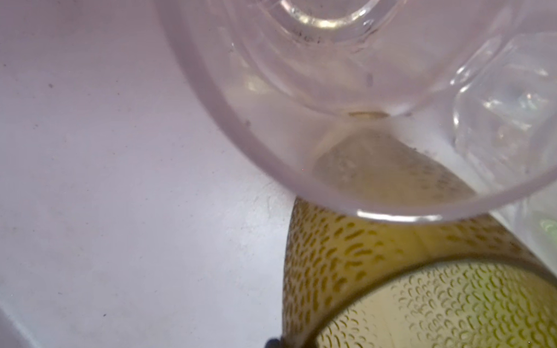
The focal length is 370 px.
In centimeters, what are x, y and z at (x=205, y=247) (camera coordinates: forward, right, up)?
(16.9, -3.3, -3.1)

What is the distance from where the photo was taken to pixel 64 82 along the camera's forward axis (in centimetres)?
13.1

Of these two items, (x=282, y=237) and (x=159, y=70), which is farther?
(x=282, y=237)

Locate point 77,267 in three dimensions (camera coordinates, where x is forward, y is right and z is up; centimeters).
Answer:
(16.7, -8.8, -3.8)

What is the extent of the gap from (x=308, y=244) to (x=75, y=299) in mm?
132

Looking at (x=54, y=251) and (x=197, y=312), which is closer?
(x=54, y=251)

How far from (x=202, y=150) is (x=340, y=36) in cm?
6.7

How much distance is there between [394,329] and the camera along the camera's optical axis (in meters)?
0.125

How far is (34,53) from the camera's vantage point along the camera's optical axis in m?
0.126

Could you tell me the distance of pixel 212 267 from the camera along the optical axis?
0.573 ft

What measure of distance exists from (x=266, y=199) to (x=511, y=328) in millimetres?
96

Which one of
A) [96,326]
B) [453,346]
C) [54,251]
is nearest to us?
[453,346]

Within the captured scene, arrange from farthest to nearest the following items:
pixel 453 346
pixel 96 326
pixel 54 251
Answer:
pixel 96 326 → pixel 54 251 → pixel 453 346

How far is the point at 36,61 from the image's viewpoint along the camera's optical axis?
0.418 feet

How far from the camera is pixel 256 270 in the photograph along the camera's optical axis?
0.178 m

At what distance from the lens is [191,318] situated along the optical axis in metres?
0.188

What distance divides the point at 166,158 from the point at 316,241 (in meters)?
0.079

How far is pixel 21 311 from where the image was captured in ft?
0.572

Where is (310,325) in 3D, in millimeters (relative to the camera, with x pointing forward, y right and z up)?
(81, 7, -30)

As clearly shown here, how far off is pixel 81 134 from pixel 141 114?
0.024 meters

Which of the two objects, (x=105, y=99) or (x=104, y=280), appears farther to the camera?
(x=104, y=280)

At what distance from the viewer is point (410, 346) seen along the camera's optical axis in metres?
0.122

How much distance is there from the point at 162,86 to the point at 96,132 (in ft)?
0.100
